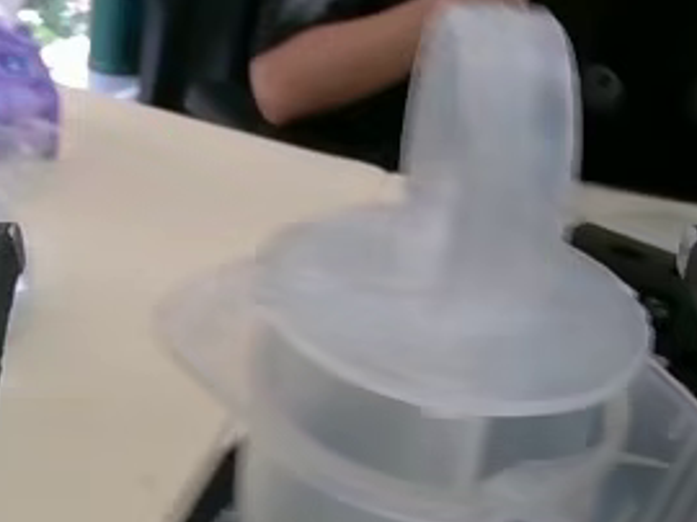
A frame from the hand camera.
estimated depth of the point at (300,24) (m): 0.991
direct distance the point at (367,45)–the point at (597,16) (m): 0.806
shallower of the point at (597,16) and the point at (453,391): point at (453,391)
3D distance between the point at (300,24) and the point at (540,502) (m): 0.916
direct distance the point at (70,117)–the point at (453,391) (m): 0.619
